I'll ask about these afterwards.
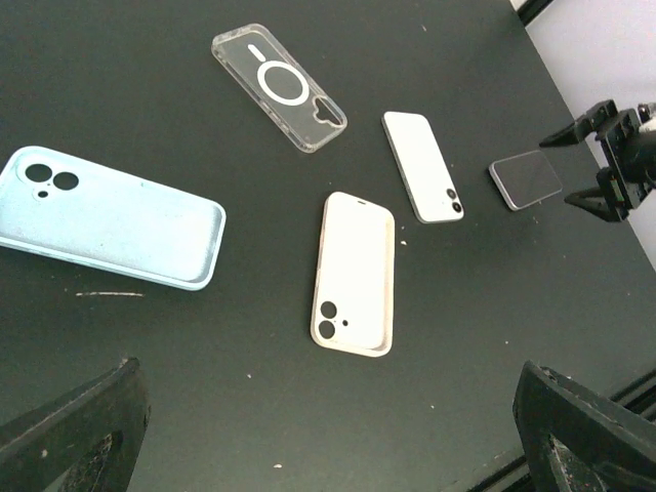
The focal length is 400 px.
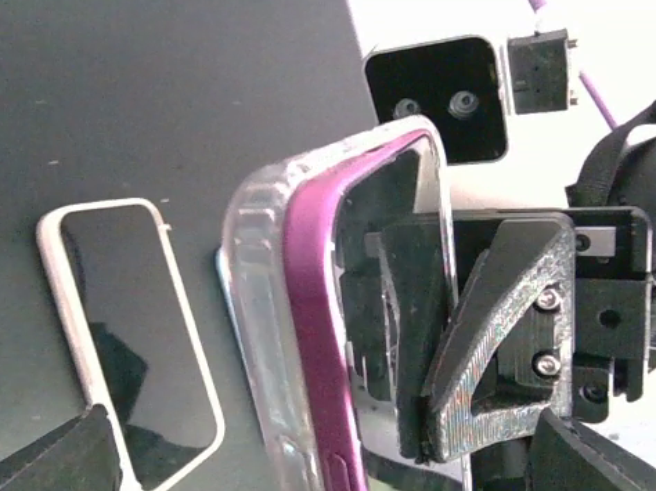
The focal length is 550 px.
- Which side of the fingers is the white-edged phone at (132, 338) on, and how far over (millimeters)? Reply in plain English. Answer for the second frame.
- Lining my fingers up with the white-edged phone at (132, 338) takes a sideways move of 100 millimetres to the left.
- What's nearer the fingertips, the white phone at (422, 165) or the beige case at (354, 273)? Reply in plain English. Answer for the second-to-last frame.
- Checking the white phone at (422, 165) against the beige case at (354, 273), the one nearer my gripper is the beige case.
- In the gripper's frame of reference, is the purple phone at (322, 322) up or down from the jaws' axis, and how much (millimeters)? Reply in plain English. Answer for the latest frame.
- Measured in the wrist cam image, the purple phone at (322, 322)'s vertical distance from the end effector's aim line is 32 millimetres up.
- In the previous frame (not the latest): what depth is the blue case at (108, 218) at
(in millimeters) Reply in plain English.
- From the look of it, the blue case at (108, 218) is 294 millimetres from the camera.
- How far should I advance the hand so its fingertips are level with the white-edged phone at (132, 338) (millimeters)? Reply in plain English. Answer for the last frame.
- Along the gripper's pointing direction, the white-edged phone at (132, 338) lies ahead of the fingertips by 163 millimetres.
